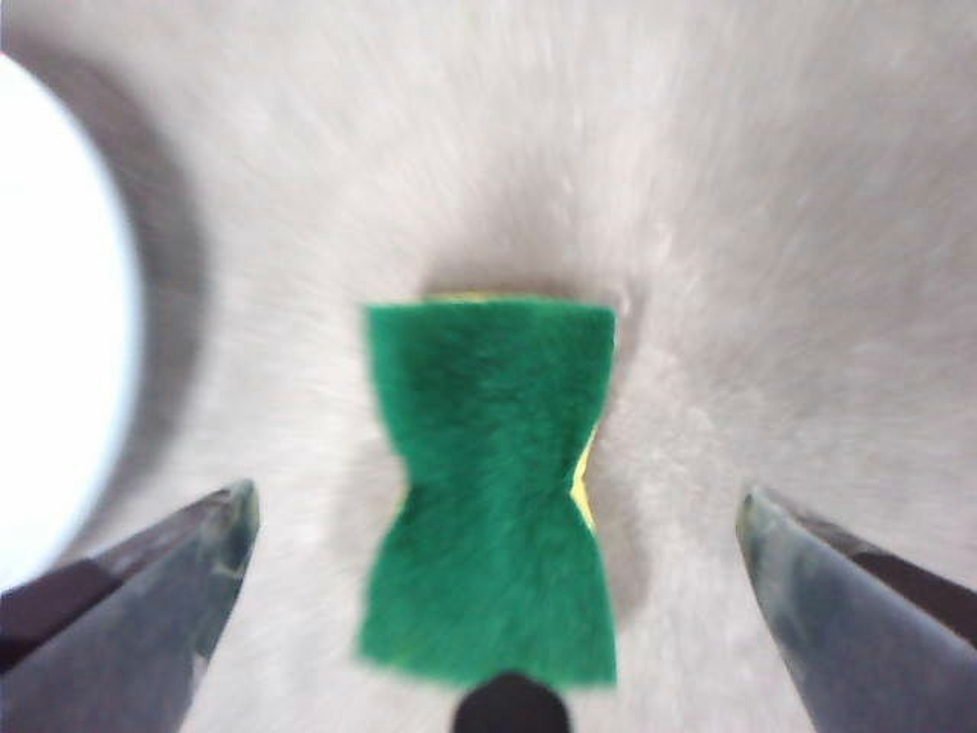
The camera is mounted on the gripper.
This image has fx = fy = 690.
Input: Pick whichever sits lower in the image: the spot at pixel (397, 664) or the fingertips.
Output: The spot at pixel (397, 664).
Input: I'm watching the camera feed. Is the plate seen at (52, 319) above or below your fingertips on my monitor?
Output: Above.
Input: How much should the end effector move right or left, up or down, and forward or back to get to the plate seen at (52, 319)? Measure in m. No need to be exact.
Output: 0.14 m left / 0.01 m up / 0.09 m forward.
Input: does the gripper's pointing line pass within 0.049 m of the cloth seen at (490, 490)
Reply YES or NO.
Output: YES.
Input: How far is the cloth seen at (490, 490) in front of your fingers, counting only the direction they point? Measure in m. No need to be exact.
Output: 0.03 m.
